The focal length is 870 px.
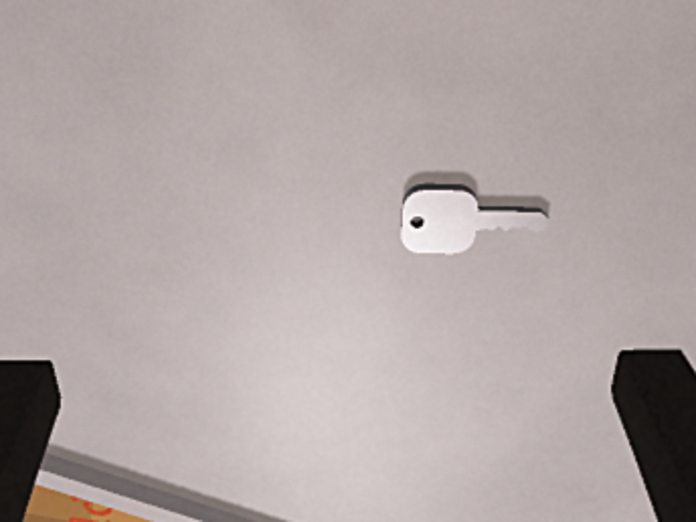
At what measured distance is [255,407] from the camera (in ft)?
0.943

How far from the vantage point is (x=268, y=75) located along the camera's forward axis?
222mm

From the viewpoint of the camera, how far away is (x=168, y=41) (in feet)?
0.711

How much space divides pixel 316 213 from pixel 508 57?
0.067 metres

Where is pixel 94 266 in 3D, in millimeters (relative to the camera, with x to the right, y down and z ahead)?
(-75, 1, 255)

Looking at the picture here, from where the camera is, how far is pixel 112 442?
11.69 inches

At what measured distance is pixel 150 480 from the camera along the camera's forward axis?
0.308m

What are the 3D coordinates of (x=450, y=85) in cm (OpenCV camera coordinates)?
(2.6, -4.5, 22.3)

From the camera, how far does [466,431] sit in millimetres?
293

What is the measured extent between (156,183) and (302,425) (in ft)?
0.328

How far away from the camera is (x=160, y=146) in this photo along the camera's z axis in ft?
0.765

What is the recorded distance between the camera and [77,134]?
0.231 meters
